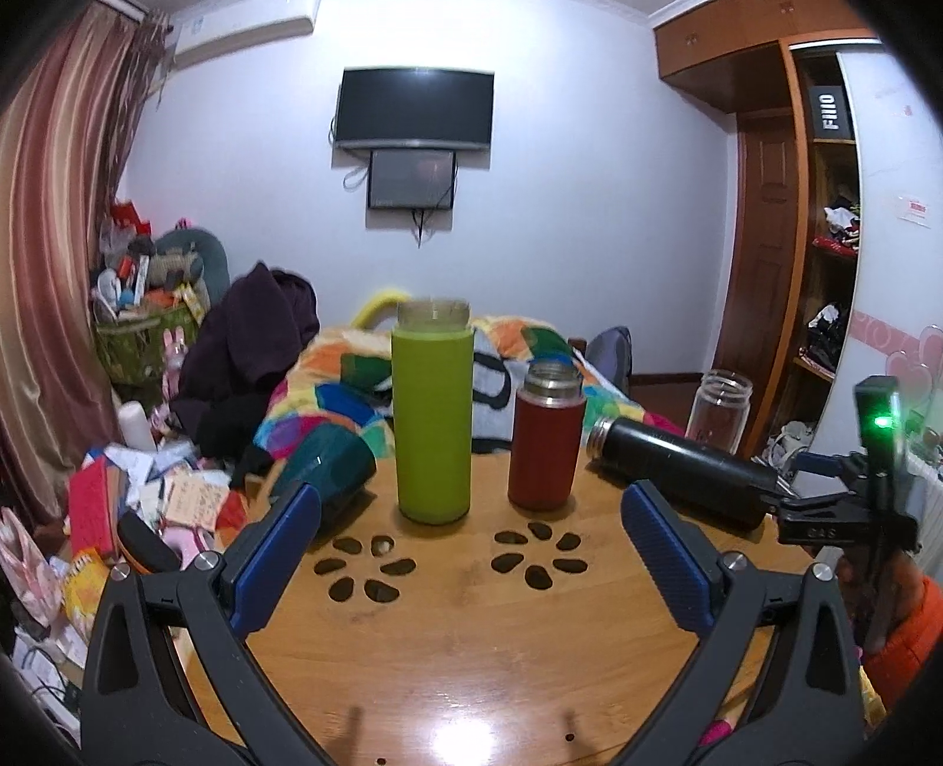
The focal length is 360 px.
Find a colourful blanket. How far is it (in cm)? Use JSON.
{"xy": [330, 389], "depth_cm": 72.2}
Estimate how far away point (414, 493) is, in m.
0.279
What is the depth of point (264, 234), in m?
1.451
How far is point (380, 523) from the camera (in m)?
0.282
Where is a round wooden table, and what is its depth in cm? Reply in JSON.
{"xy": [460, 649], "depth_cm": 17.5}
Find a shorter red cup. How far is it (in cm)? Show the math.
Pixel: (546, 439)
Endpoints: (513, 433), (580, 439)
Size in the image = √((580 − 513)² + (439 − 433)²) = 67 px
Physical size ≈ 5.7 cm
Depth = focal length × physical size ÷ size in the image = 360 × 5.7 ÷ 67 = 30.6 cm
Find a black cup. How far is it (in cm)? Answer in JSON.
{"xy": [684, 472], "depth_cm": 29.1}
